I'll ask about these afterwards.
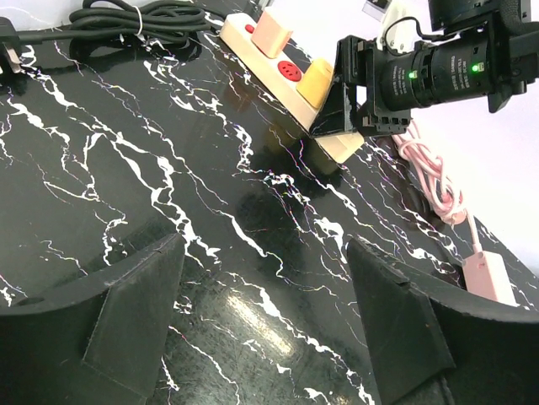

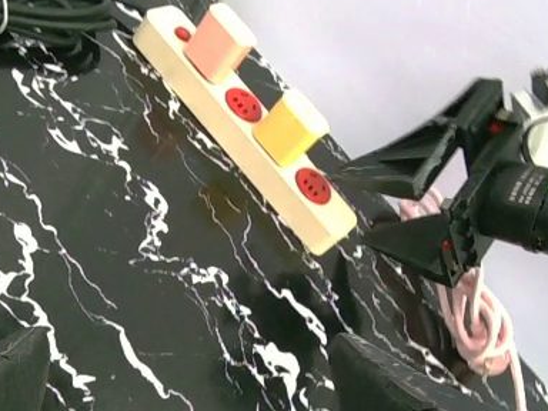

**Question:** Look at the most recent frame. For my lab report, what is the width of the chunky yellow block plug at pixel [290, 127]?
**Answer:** Just about 2.0 inches.

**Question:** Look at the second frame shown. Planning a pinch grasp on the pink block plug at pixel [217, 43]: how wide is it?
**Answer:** Something like 1.8 inches.

